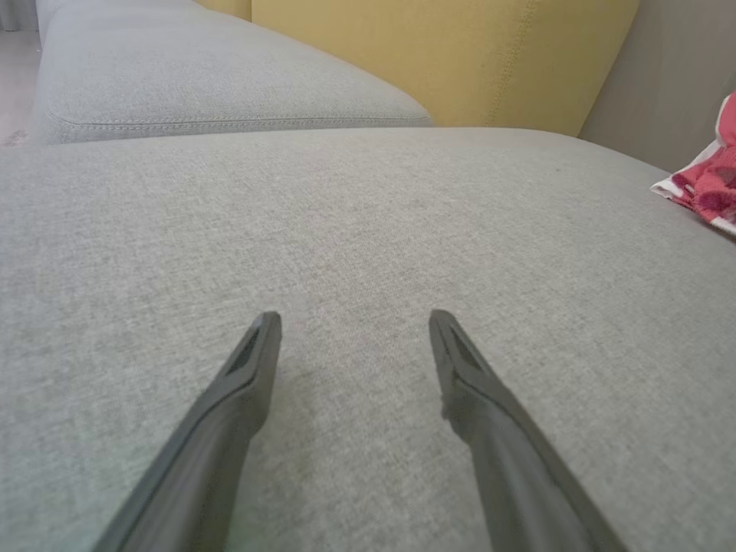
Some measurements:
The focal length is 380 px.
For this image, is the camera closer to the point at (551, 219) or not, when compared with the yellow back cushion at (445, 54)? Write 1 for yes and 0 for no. 1
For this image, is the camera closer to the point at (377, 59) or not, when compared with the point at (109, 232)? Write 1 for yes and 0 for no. 0
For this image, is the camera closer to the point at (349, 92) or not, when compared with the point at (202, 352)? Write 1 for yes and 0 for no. 0
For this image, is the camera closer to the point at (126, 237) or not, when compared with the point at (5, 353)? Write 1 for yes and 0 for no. 0
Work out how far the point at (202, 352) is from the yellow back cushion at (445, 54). 28.0 in
